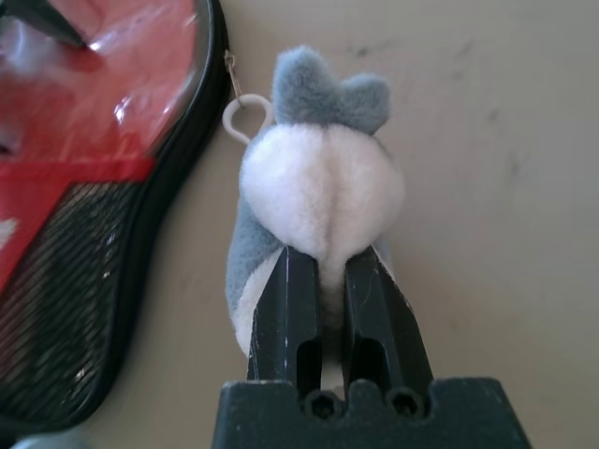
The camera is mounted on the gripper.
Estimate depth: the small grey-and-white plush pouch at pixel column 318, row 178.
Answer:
104 mm
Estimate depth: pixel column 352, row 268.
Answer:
99 mm
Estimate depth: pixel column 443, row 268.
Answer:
158 mm
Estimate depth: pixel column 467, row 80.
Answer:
182 mm
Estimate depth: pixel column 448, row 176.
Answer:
170 mm
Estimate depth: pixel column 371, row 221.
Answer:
105 mm
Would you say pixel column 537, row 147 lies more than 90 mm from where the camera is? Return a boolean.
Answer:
true
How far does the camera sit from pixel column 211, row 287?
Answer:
181 mm
